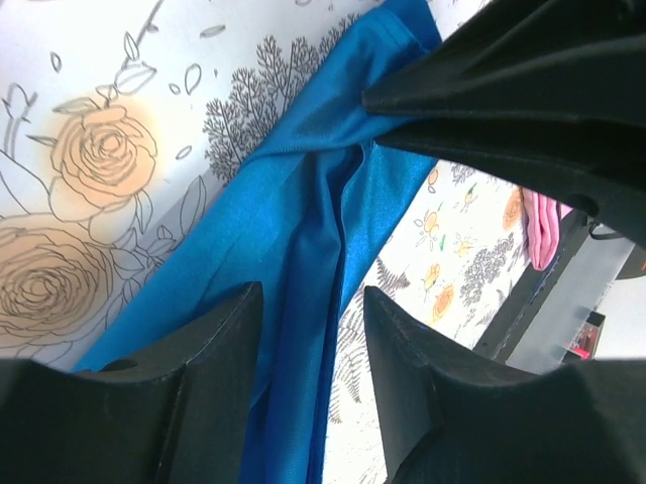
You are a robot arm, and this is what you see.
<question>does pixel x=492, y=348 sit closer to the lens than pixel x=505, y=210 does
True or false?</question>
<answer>False</answer>
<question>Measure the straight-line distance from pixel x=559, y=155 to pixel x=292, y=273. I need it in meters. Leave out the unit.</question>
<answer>0.099</answer>
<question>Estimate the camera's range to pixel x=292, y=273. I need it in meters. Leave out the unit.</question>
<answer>0.159</answer>
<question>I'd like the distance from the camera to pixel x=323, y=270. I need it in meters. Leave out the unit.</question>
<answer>0.153</answer>
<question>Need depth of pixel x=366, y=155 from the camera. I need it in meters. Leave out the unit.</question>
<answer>0.155</answer>
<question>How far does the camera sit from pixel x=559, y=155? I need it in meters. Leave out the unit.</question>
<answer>0.107</answer>
